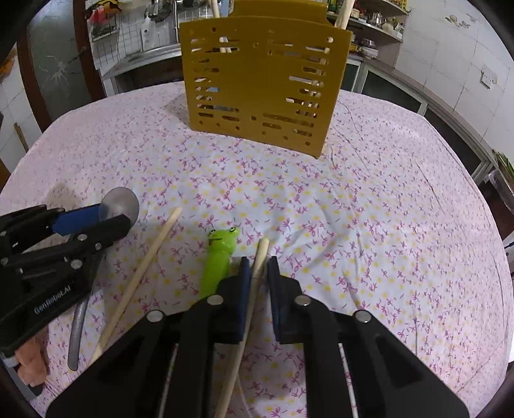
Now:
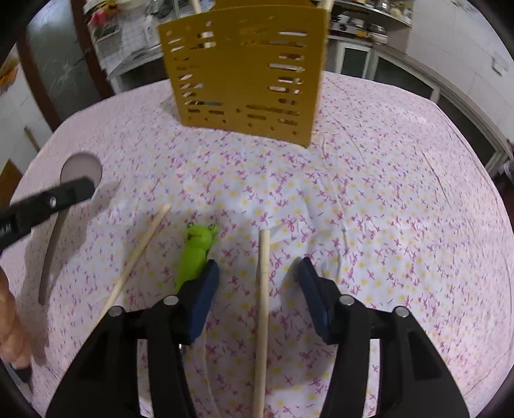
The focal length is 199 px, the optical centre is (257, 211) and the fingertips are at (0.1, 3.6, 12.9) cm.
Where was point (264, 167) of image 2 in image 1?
[281, 176]
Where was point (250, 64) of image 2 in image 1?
[272, 74]
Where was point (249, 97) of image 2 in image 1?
[267, 106]
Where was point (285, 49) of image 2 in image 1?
[308, 63]
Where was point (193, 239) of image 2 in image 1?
[215, 243]
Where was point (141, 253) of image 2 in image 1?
[151, 259]
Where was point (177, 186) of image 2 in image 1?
[192, 190]
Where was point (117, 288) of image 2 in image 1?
[126, 297]
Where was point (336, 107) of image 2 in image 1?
[339, 121]
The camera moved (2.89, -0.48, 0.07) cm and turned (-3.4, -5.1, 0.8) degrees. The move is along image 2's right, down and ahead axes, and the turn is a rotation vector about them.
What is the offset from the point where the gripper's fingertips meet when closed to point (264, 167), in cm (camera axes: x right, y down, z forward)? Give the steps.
Same point in image 1: (281, 176)
Lens distortion: small
Corrected for the turn = (281, 176) rotated by (3.4, 5.1, -0.8) degrees = (299, 163)
Parallax in x = 299 − 264 = 35 px
Pixels from centre = 299 − 257 = 42 px
Depth = (focal length × move right − pixels from centre × move ahead) ÷ parallax = (199 × 2.89 − 42 × 0.07) ÷ 35 = (575.11 − 2.94) ÷ 35 = 572.17 ÷ 35 = 16.3 cm
Right of the camera = (x − centre x) × depth ÷ focal length = (264 − 257) × 16.3 ÷ 199 = 0.6 cm
Down from the camera = (y − centre y) × depth ÷ focal length = (167 − 211) × 16.3 ÷ 199 = -3.6 cm
Offset = (right, down, depth) − fingertips = (0.6, -3.6, 16.3) − (0.1, 3.6, 12.9) = (0.5, -7.2, 3.4) cm
Is that point where the fingertips would close? no
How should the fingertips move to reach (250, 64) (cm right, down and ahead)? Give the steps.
Same point in image 1: (272, 74)
Lens distortion: too large to triangulate
Estimated depth ≈ 12.9 cm
Right of the camera ≈ -0.6 cm
Down from the camera ≈ -11.9 cm
Offset = (right, down, depth) − fingertips = (-0.6, -11.9, 12.9) − (0.1, 3.6, 12.9) = (-0.7, -15.5, 0.0) cm
Is that point where the fingertips would close? no
